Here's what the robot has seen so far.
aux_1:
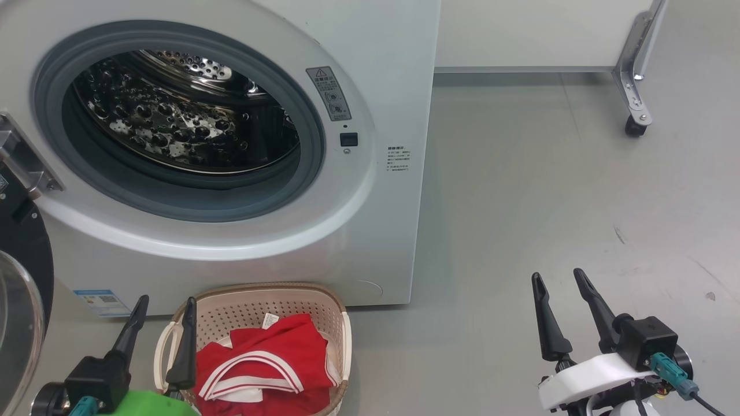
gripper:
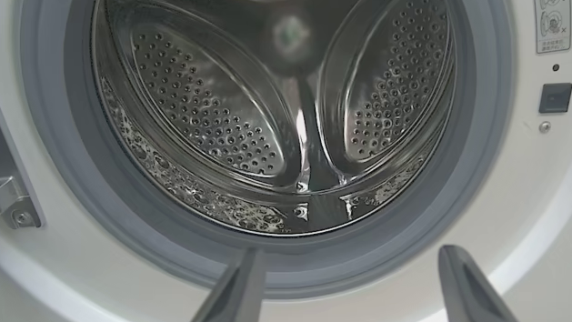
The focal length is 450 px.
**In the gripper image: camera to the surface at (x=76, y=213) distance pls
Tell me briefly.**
The camera sees the surface at (x=76, y=213) at a depth of 36.0 cm.

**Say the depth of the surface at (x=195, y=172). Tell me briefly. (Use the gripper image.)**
The surface at (x=195, y=172) lies at roughly 40.3 cm from the camera.

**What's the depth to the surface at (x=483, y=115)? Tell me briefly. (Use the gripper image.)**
The estimated depth of the surface at (x=483, y=115) from the camera is 30.7 cm.

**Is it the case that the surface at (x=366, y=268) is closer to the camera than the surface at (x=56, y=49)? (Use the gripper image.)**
No

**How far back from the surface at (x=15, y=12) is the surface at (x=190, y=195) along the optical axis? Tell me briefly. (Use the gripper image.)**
Relative to the surface at (x=15, y=12), the surface at (x=190, y=195) is further back by 8.1 cm.

